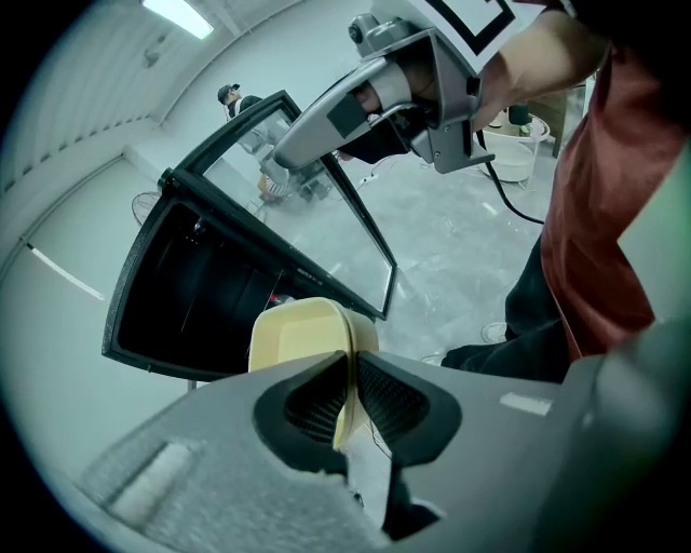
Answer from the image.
**Question:** Find the depth of the spot at pixel (247, 220).
**Answer:** about 30.3 cm

**Question:** What's the z-distance of the spot at pixel (364, 169) from the camera?
**Answer:** about 179.7 cm

**Question:** In the actual world, the spot at pixel (492, 317) is how far from the spot at pixel (462, 302)?
**Answer:** about 17.4 cm

**Question:** Distance from camera: which is greater, the spot at pixel (473, 270) or the spot at pixel (492, 317)?
**Answer:** the spot at pixel (473, 270)

**Question:** From where the camera sits, does the spot at pixel (338, 292) lie nearer than the spot at pixel (423, 200)?
**Answer:** yes

**Question:** How far off is the spot at pixel (462, 302) from whoever took this picture?
**Answer:** about 75.4 cm

**Question:** how far the spot at pixel (364, 169) from the spot at pixel (338, 292)
**Answer:** about 183.6 cm

